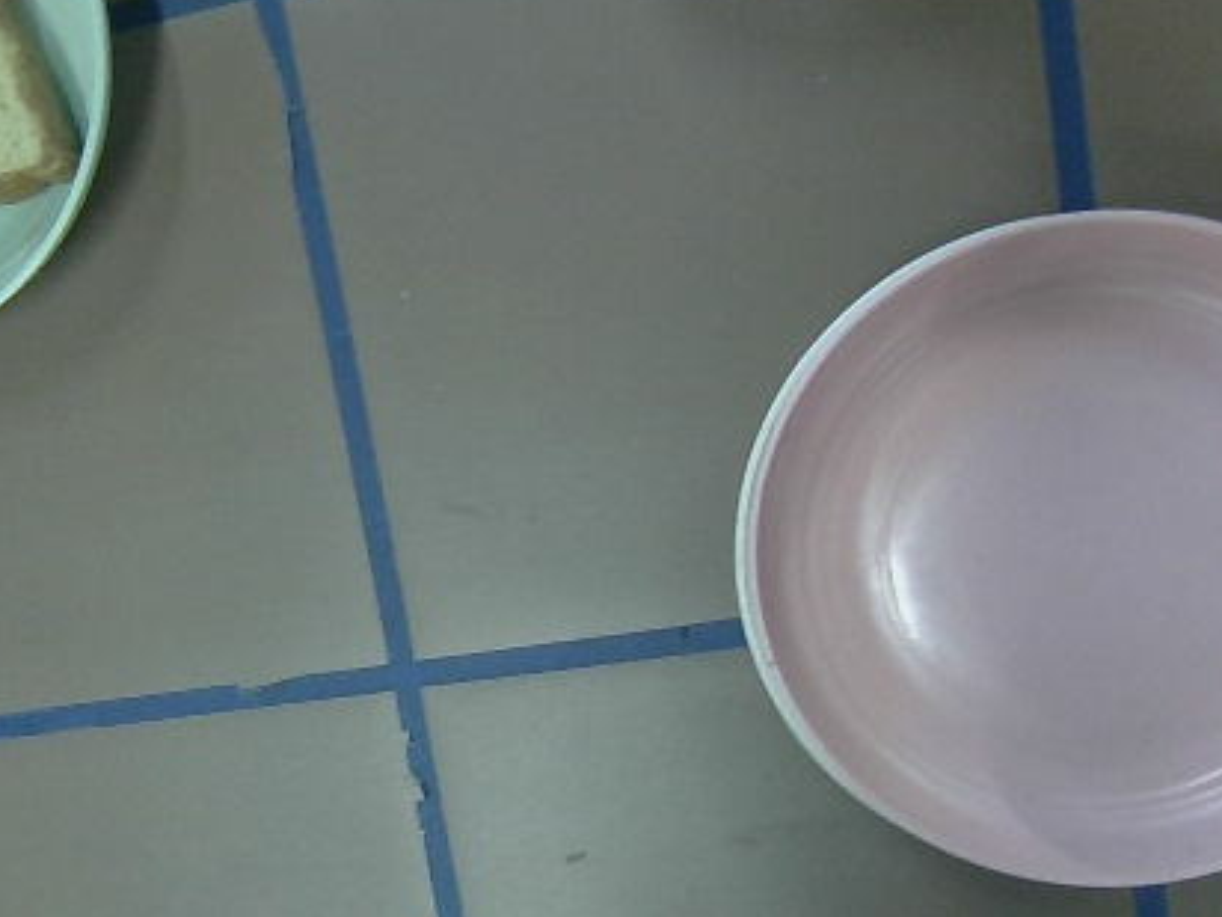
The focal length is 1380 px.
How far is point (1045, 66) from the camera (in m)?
0.414
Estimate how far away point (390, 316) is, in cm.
47.0
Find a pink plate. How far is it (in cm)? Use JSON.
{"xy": [1021, 494], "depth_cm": 43.1}
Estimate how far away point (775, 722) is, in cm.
46.8
